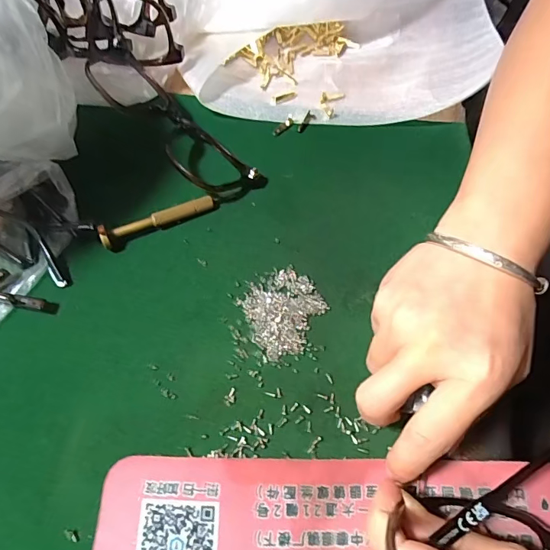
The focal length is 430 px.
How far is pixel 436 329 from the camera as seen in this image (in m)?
0.186

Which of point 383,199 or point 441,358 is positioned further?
point 383,199

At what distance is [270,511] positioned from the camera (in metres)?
0.208

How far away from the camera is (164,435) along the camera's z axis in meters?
0.228

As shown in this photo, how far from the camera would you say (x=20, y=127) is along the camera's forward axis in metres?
0.230

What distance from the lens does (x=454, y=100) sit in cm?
30.6

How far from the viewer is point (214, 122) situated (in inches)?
12.38

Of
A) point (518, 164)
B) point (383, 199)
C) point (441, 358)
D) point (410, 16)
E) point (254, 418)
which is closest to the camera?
point (441, 358)

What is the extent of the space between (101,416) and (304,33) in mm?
334

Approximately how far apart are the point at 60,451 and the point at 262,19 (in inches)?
12.93

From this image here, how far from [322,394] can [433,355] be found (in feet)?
0.251

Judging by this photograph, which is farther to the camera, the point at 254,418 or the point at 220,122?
the point at 220,122

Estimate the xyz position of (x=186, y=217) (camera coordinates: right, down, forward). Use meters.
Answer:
(-0.059, -0.038, 0.281)

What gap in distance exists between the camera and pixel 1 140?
232mm

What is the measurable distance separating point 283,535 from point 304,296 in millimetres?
127

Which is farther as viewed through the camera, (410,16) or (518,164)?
(410,16)

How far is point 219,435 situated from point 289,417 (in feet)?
0.127

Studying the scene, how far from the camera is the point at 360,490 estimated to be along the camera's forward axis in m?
0.218

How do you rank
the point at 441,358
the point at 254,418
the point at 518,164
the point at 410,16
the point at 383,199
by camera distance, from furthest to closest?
1. the point at 410,16
2. the point at 383,199
3. the point at 254,418
4. the point at 518,164
5. the point at 441,358

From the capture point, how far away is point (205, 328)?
253 millimetres

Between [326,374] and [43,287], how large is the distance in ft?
0.590

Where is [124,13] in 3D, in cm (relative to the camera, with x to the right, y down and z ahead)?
(-11.0, -19.3, 31.3)

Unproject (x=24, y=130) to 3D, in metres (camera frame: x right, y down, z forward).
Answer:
(-0.136, -0.079, 0.231)
